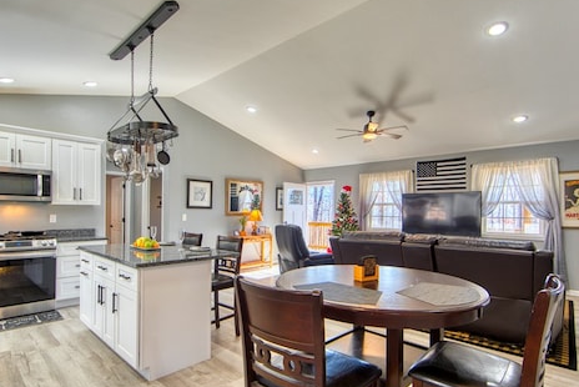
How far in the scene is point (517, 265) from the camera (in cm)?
298

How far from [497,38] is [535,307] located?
3405 mm

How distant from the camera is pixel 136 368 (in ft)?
8.28

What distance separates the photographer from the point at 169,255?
287 cm

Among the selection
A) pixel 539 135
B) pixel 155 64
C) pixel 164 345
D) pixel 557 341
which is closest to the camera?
pixel 164 345

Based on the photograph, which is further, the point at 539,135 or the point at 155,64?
the point at 539,135

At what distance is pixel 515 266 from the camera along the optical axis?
2.99 meters

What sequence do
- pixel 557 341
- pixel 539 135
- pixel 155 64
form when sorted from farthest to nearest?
pixel 539 135 > pixel 155 64 > pixel 557 341

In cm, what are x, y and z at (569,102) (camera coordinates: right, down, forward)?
(359, -115, 462)

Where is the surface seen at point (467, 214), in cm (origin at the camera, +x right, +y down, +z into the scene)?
(316, 38, 627)

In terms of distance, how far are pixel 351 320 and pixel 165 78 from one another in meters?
4.51

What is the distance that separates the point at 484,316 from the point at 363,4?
125 inches

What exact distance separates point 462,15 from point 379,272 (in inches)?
109

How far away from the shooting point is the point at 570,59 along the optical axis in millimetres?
3866

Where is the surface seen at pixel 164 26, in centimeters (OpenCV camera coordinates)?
(-113, -148, 313)

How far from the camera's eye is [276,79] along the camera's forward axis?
510 centimetres

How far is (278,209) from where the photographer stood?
8.18 meters

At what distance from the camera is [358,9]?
3.55 metres

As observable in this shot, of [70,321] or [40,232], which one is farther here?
[40,232]

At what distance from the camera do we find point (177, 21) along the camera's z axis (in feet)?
10.1

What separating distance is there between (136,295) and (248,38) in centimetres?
277

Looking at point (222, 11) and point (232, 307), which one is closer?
point (222, 11)

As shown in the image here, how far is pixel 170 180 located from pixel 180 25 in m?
3.52
